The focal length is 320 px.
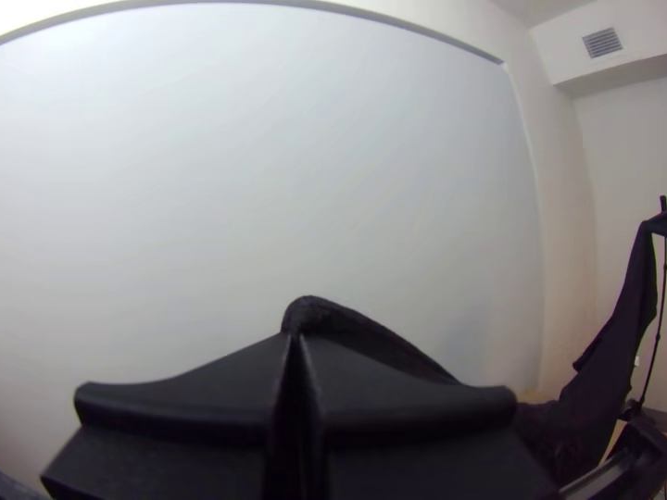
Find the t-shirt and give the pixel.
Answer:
(358,333)

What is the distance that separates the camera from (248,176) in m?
0.574

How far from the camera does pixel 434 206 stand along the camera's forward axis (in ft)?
2.559

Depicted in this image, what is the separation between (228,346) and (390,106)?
0.657 metres

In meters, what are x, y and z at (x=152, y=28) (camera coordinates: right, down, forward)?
(-0.365, -0.481, 0.476)

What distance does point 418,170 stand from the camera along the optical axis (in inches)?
29.96

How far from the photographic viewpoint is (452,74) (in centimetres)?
85.1

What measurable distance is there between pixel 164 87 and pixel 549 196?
1.384m

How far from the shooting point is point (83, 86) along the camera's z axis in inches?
16.51

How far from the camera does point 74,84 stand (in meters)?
0.409

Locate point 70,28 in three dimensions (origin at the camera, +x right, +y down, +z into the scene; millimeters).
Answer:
(-548, -501, 385)

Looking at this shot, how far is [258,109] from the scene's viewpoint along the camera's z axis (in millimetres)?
584

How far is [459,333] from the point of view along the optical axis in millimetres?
819

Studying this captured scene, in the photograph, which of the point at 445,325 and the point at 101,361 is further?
the point at 445,325

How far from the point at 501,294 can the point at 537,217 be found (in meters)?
0.389

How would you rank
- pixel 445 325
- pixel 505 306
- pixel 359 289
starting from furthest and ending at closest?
1. pixel 505 306
2. pixel 445 325
3. pixel 359 289

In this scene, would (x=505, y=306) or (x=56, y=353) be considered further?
(x=505, y=306)

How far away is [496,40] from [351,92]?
2.834 feet
